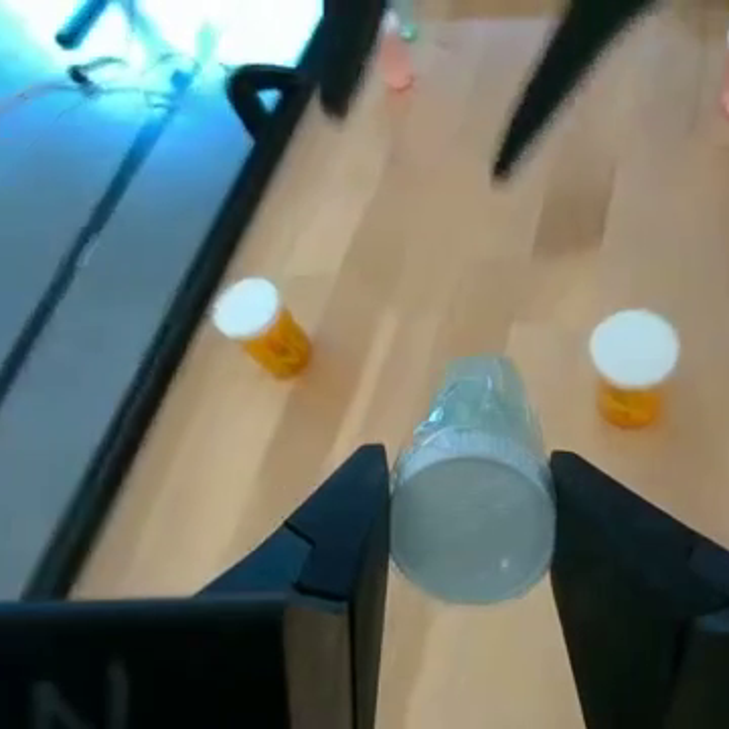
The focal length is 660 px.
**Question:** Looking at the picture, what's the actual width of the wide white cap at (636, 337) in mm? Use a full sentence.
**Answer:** Edge to edge, the wide white cap at (636, 337) spans 45 millimetres.

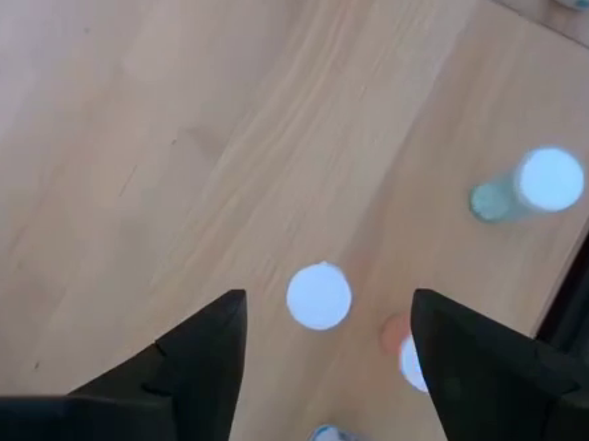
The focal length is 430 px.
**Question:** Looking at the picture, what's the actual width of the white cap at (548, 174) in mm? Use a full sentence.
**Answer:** Edge to edge, the white cap at (548, 174) spans 27 millimetres.

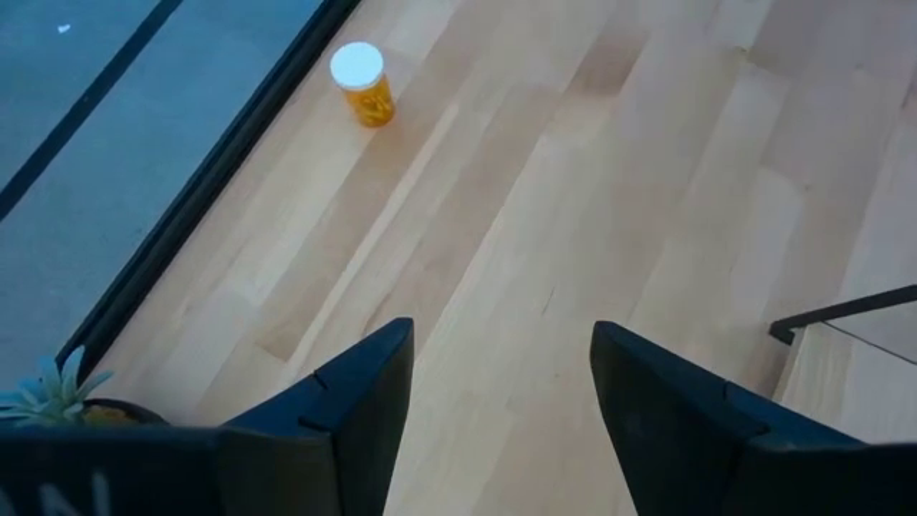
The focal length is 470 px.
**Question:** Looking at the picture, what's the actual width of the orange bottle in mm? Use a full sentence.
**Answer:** Edge to edge, the orange bottle spans 38 millimetres.

